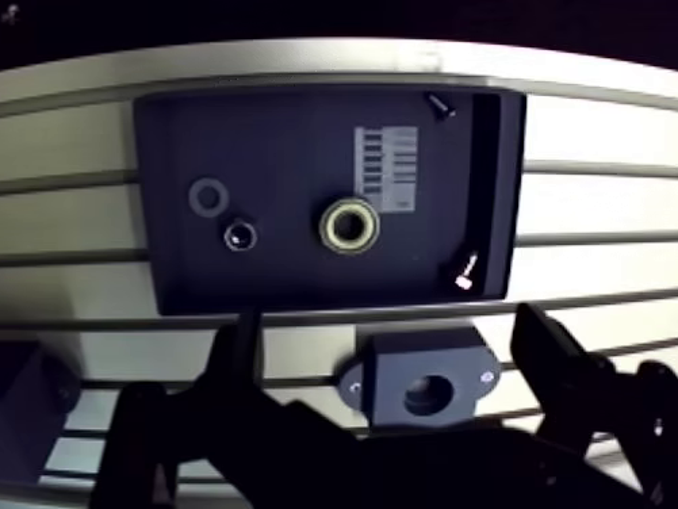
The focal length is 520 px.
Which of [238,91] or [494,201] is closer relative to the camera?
[238,91]

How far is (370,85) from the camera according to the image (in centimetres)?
25.3

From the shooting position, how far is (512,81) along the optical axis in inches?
11.46

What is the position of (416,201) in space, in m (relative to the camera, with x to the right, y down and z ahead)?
(0.045, -0.031, 0.303)

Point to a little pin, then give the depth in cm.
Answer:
(464, 275), 31.0 cm

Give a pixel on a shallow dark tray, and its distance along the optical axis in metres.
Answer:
(269, 137), 0.280 metres

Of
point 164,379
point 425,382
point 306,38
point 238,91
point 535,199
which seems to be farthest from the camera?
point 425,382

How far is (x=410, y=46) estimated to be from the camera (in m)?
0.276

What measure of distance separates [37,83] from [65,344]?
179 mm

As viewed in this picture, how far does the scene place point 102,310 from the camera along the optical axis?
315mm

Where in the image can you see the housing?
(421, 382)

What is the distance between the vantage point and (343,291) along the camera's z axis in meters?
0.319

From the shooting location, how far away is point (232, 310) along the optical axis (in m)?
0.294

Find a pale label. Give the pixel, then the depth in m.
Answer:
(389, 164), 0.293 m

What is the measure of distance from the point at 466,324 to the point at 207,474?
232 mm

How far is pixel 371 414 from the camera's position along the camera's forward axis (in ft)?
1.120

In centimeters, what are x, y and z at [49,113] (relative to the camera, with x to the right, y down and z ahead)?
(-16.9, -8.4, 26.3)

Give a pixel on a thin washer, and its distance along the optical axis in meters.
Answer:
(209,195), 0.288 meters

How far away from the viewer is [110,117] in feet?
0.885

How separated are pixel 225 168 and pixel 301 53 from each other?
0.254ft

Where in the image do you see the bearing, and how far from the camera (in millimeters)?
[348,222], 300 millimeters

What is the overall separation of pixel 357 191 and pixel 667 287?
27.3 centimetres

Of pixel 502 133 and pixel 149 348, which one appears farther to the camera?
pixel 149 348
